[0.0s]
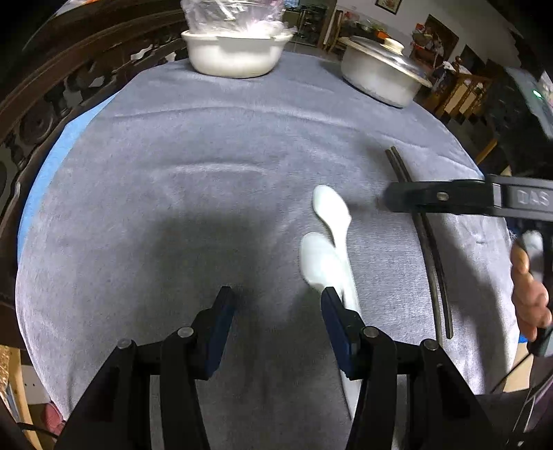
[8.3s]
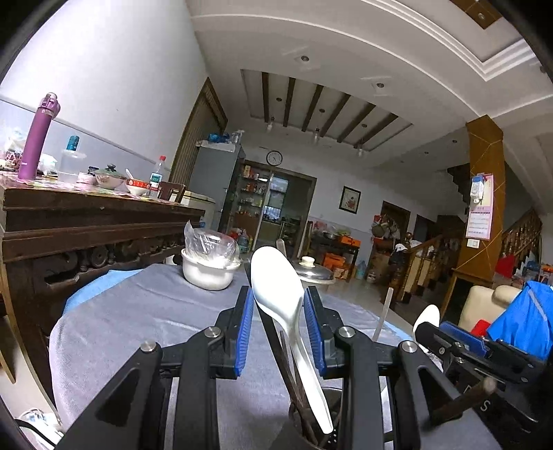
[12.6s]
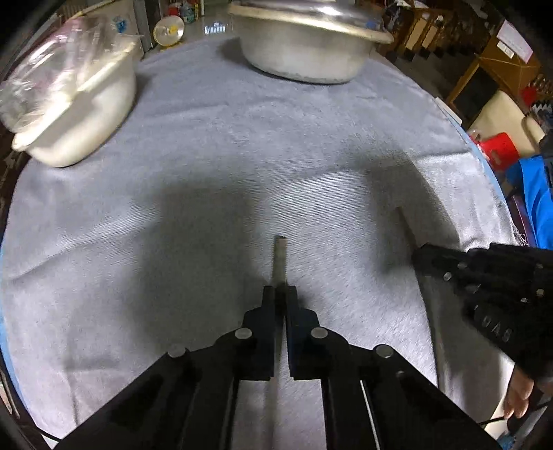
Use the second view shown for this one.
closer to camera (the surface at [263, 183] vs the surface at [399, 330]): surface at [399, 330]
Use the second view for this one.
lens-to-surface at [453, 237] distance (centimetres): 280.3
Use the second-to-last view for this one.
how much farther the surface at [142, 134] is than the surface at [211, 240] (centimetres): 98.8
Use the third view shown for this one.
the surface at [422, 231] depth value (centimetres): 15.2
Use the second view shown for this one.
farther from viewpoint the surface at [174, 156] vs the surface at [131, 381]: surface at [174, 156]
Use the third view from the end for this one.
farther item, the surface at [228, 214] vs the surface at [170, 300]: surface at [228, 214]
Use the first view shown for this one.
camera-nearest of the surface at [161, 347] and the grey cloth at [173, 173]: surface at [161, 347]
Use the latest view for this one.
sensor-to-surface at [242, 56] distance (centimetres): 22.4
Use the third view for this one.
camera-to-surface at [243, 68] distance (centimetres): 20.9
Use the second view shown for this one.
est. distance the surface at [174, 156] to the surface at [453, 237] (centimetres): 459.5
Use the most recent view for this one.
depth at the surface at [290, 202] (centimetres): 14.7
